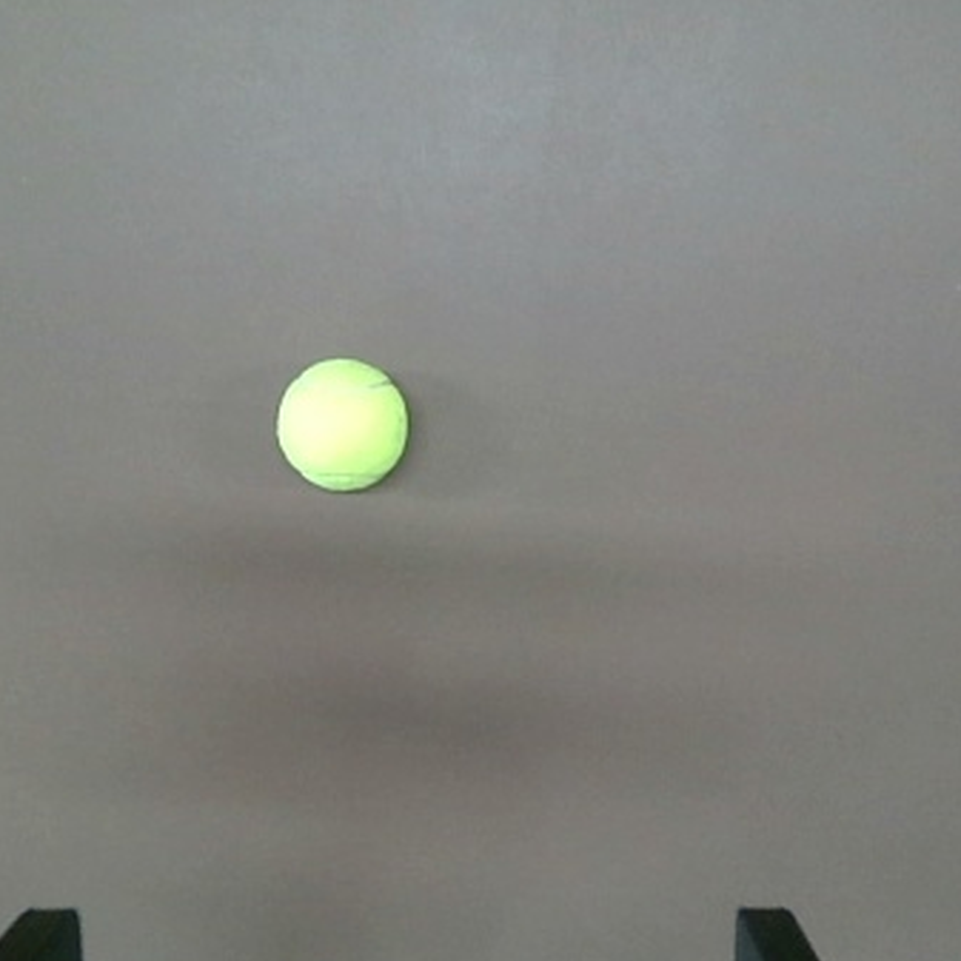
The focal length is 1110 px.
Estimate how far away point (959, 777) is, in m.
0.63
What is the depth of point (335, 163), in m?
0.57
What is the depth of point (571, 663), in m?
0.62
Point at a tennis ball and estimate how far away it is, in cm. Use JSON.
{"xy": [343, 423], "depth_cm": 54.5}
